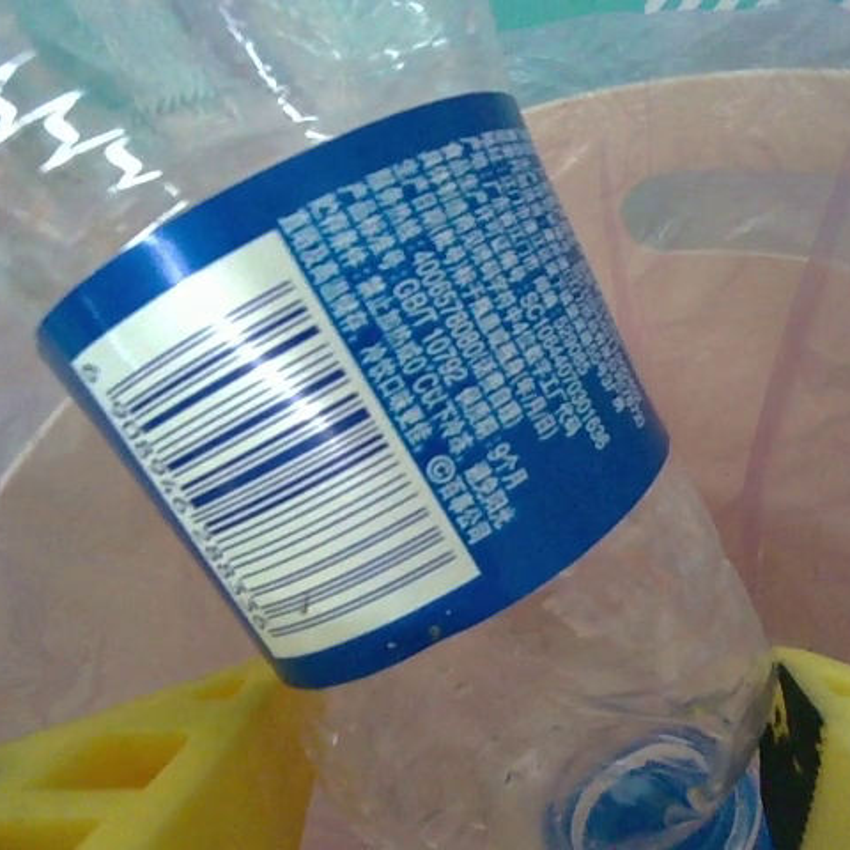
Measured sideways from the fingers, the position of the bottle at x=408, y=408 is 1.2 cm left.
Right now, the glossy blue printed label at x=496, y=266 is 5.6 cm from the gripper tips.
